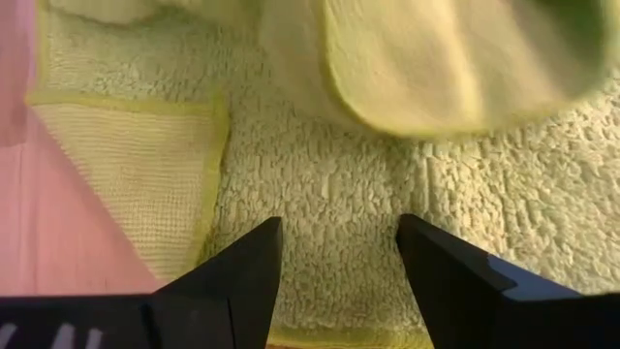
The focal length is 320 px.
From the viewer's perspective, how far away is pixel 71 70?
0.128 m

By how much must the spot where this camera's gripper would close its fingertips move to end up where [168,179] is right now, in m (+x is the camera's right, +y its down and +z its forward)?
(-0.063, -0.017, 0.006)

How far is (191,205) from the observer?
11.2 centimetres

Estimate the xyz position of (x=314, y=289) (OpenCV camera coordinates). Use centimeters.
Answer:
(0.1, 3.7, 10.3)

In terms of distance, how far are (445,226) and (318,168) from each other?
46mm

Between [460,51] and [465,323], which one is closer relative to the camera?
[465,323]

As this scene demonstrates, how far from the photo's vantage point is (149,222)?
0.111 metres

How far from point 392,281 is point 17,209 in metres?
0.138

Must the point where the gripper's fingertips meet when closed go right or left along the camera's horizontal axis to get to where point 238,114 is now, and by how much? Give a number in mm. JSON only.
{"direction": "left", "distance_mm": 38}

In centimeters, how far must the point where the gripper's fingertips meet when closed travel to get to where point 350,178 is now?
1.8

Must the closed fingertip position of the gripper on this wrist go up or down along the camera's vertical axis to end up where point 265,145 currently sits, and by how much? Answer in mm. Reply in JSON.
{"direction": "up", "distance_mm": 30}

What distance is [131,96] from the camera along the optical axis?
0.124 metres

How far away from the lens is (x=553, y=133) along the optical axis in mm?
103

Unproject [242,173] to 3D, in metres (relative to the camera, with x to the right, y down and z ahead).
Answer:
(-0.025, -0.001, 0.114)

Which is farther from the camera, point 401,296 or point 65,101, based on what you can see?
point 65,101

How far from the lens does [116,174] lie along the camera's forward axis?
11.5 cm

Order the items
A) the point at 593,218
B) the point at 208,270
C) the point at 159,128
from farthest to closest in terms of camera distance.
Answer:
the point at 159,128 > the point at 593,218 > the point at 208,270

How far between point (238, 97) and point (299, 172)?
0.038 meters

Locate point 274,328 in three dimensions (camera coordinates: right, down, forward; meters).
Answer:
(-0.012, 0.050, 0.103)

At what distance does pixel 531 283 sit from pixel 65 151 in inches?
5.93

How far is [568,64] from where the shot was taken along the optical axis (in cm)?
10.5

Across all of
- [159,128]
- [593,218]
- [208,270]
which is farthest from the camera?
[159,128]

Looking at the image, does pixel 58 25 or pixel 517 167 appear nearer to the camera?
pixel 517 167

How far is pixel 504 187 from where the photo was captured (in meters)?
0.102

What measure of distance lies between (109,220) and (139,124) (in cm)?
3.8

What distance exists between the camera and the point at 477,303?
0.064 m

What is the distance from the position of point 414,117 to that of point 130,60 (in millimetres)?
115
